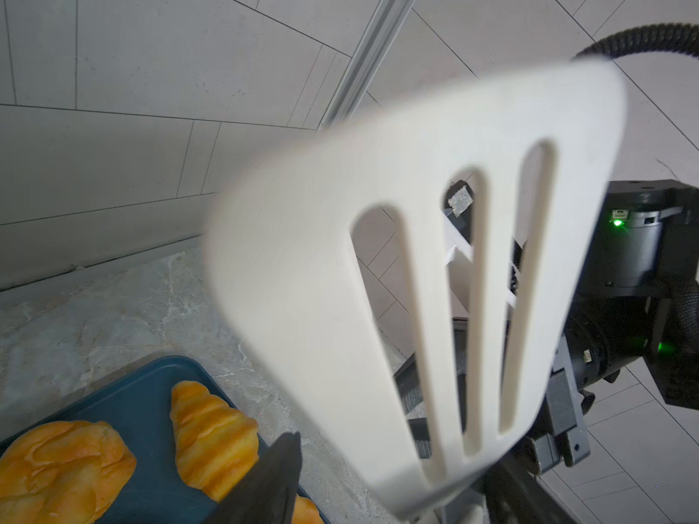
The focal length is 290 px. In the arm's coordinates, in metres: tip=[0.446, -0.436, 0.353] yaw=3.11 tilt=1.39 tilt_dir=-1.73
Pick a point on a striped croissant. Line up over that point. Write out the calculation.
Striped croissant: at (217, 442)
Spot straight below the gripper: (387, 448)
Offset right in the picture ≈ -0.021 m
Offset up in the picture ≈ 0.099 m
Picture right, in the arm's axes = (cos(yaw), sin(yaw)) = (cos(3.11), sin(3.11)) = (-1.000, 0.032)
Picture up, in the arm's axes = (-sin(yaw), cos(yaw)) = (-0.032, -1.000)
Move = offset right × picture right + offset up × picture up = -0.021 × (-1.000, 0.032) + 0.099 × (-0.032, -1.000) = (0.018, -0.100) m
New position = tip + move = (0.446, -0.436) + (0.018, -0.100) = (0.464, -0.536) m
Length of the move = √(0.018² + (-0.100)²) = 0.102 m
Lined up to begin with (within 0.02 m)? 0.102 ≥ 0.02, so no
